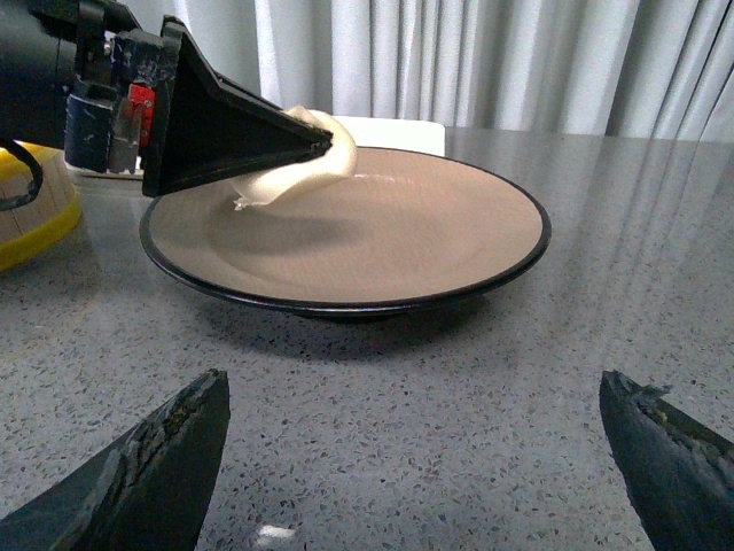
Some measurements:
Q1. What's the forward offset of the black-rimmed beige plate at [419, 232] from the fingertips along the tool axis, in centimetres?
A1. 19.5 cm forward.

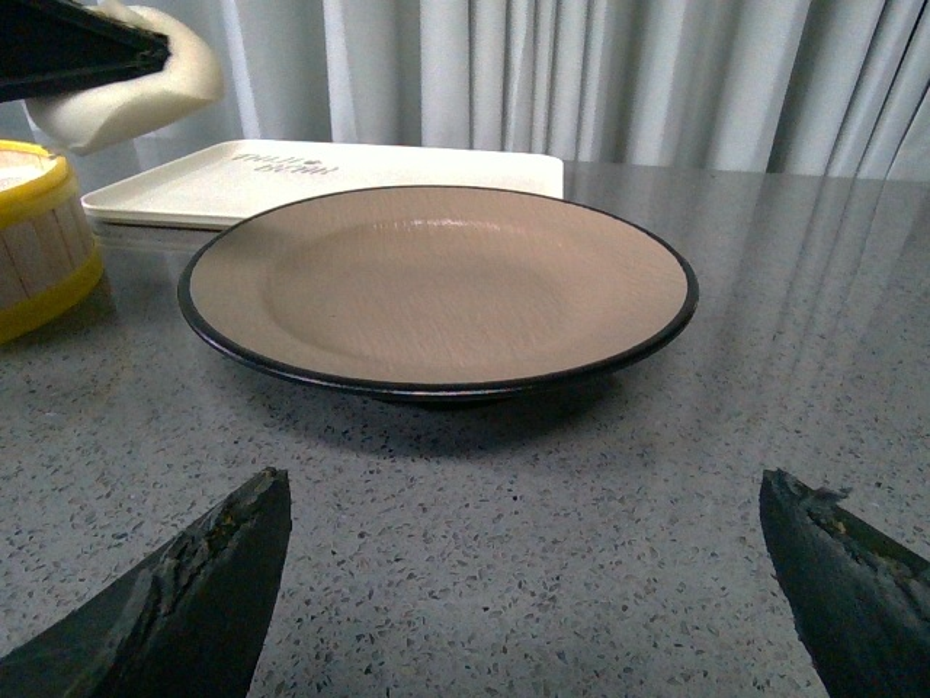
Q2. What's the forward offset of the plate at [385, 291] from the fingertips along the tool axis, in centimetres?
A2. 19.6 cm forward.

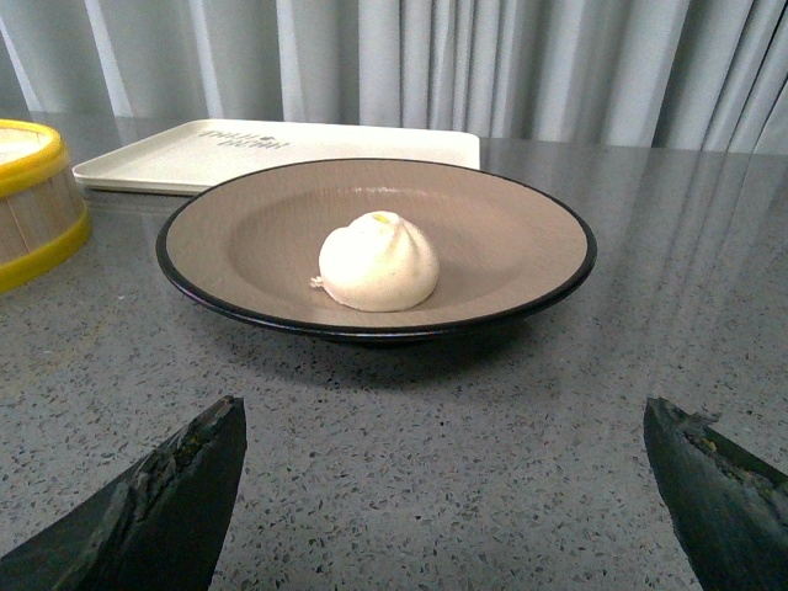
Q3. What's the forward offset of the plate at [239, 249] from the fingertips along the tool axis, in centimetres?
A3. 16.1 cm forward.

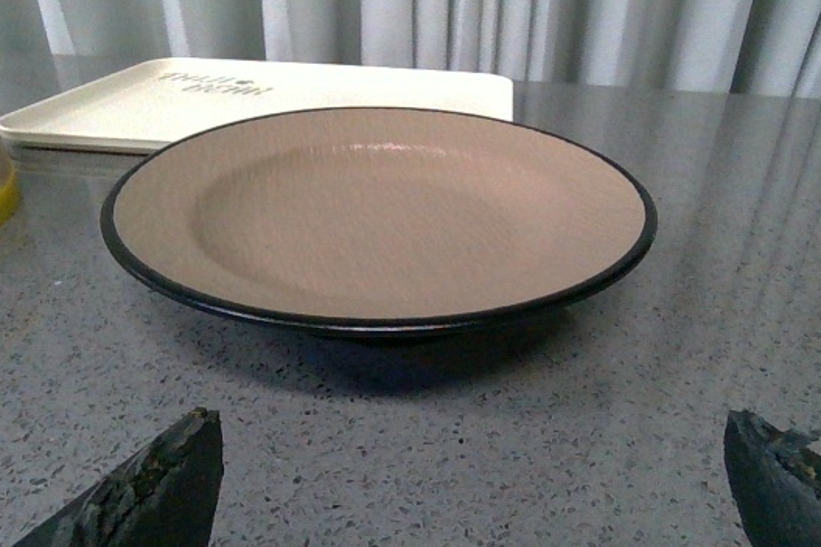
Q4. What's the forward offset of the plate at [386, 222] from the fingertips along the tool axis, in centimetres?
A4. 19.8 cm forward.

